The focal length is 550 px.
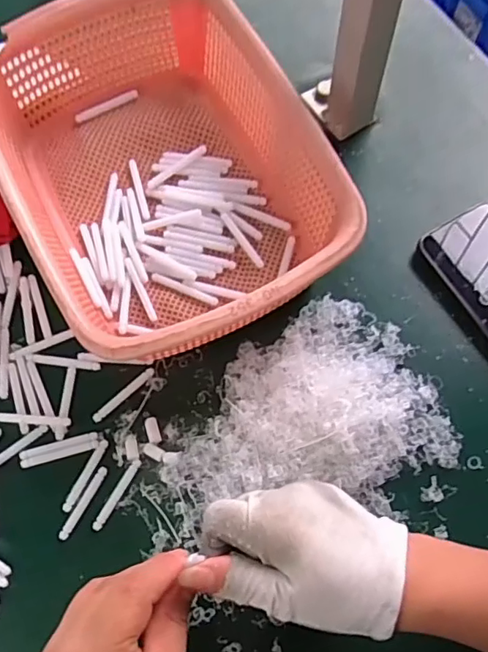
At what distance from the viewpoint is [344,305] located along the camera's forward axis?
1.459ft

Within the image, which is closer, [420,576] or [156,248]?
[420,576]

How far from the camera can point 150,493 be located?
384 millimetres

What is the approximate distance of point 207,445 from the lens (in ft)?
1.268

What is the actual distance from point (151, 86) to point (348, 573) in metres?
0.448

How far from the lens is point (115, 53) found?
51.9cm

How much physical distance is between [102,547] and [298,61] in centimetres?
46.0

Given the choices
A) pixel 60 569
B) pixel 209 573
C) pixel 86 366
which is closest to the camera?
pixel 209 573

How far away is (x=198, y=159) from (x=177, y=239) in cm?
7.6

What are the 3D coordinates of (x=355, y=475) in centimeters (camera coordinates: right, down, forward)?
(7.9, 10.7, 37.2)

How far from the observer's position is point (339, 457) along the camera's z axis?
0.375m

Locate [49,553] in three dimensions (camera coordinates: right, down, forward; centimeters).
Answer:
(-13.9, 16.2, 36.5)

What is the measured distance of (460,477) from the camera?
381 mm

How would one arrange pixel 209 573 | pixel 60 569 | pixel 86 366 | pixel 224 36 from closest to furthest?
pixel 209 573, pixel 60 569, pixel 86 366, pixel 224 36

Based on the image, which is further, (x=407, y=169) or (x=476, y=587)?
(x=407, y=169)

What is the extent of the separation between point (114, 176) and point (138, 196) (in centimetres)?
3.0

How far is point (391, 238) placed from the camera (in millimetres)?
477

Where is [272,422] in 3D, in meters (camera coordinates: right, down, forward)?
(0.020, 0.070, 0.380)

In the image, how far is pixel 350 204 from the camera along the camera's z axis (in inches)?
16.00

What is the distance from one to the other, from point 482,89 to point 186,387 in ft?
1.208

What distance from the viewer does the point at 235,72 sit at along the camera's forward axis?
1.634 feet

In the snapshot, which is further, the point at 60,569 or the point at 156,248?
the point at 156,248

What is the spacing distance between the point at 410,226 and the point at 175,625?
1.188 ft
